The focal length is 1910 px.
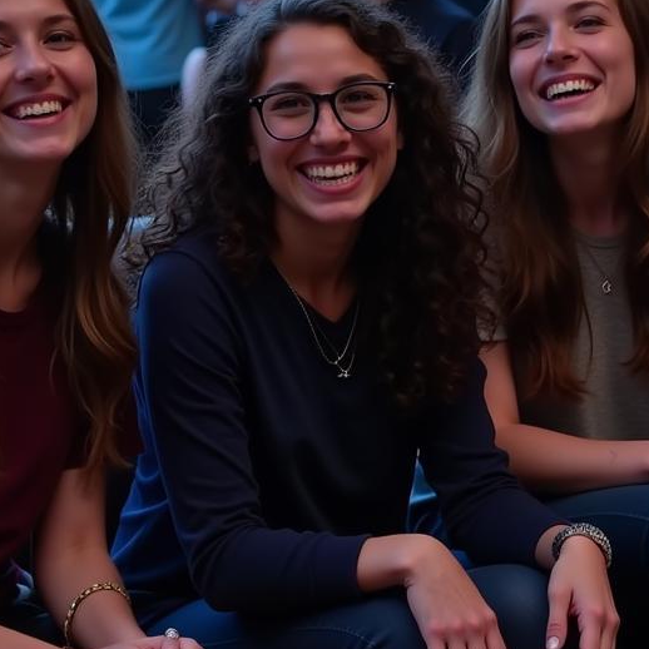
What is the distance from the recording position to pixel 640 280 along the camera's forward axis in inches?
95.8

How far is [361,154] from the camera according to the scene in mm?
2171

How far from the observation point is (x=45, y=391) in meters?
2.08

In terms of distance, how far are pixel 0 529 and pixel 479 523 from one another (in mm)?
558

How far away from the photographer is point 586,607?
2.03 meters

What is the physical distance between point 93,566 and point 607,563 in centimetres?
58

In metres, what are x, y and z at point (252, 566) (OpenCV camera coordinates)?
(-0.08, 0.26, 2.02)

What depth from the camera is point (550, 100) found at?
2414 millimetres

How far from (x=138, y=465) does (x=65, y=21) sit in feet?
1.80

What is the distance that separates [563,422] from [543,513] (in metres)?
0.28

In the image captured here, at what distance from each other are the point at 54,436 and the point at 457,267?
513 millimetres

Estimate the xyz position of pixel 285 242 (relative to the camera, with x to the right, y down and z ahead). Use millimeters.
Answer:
(-46, -95, 2218)

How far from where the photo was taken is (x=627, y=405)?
2479mm

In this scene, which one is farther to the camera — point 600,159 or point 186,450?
point 600,159

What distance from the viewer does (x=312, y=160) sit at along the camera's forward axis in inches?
84.8

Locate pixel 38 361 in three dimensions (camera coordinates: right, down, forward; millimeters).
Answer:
(-311, 40, 2081)

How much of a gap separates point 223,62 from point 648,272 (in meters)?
0.61

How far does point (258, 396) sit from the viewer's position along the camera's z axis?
2.14 meters

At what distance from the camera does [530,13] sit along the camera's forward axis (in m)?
2.44

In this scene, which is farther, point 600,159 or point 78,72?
point 600,159
